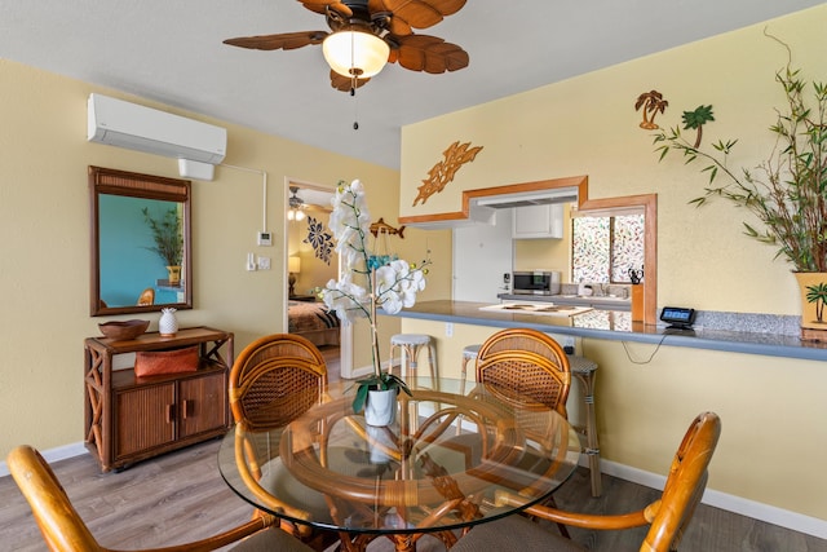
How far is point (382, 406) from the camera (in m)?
1.452
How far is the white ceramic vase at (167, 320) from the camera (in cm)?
285.9
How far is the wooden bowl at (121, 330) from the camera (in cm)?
263.9
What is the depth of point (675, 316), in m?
2.242
